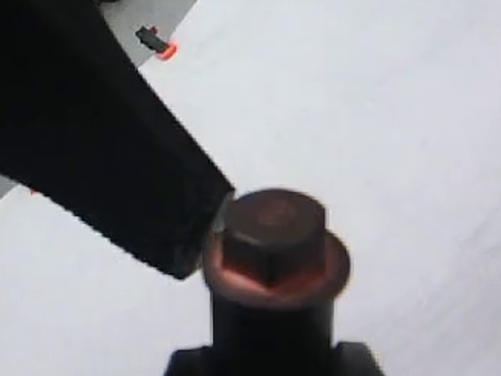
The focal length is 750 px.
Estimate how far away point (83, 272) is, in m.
0.578
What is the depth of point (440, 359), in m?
0.391
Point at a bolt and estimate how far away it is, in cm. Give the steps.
Pixel: (273, 237)
Edges: (273, 189), (273, 286)
Apparent span = 286 - 189 = 97 px
True span ≈ 1.3 cm
Depth = focal length × true span / apparent span = 750 × 1.3 / 97 = 10.1 cm
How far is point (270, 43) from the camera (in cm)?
61.6
